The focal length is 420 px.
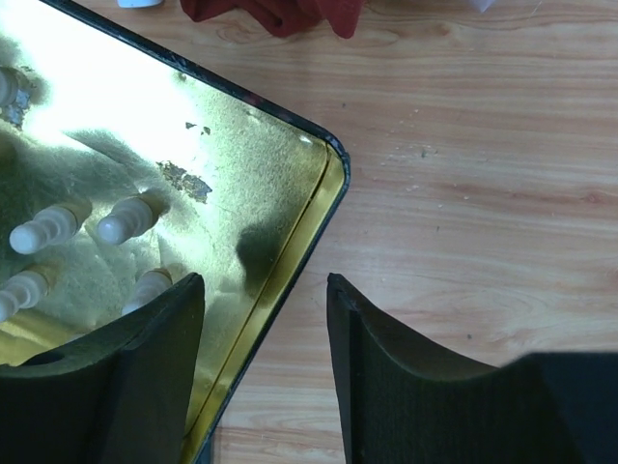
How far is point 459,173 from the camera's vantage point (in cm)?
30.3

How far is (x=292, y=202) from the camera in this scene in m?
0.169

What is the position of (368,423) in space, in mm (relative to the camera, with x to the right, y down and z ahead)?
(11, 36, 78)

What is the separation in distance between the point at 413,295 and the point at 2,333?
0.249 m

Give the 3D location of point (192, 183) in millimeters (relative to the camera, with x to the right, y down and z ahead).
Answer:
(-47, -20, 165)

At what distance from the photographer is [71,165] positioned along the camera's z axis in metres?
0.160

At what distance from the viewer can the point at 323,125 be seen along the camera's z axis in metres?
0.299

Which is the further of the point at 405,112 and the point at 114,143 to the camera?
the point at 405,112

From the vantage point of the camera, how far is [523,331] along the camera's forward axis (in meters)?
0.308

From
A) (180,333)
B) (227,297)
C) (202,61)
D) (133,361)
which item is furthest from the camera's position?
(202,61)

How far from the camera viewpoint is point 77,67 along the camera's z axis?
14.9 cm

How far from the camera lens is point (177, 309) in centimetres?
10.6

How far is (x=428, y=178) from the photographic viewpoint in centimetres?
30.2

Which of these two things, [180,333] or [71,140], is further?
[71,140]

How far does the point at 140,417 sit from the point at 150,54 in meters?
0.127

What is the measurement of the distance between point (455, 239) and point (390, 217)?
49mm

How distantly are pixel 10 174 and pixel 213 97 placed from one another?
0.089 meters

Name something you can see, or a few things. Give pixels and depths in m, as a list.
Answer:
- tin (262, 193): 0.167 m
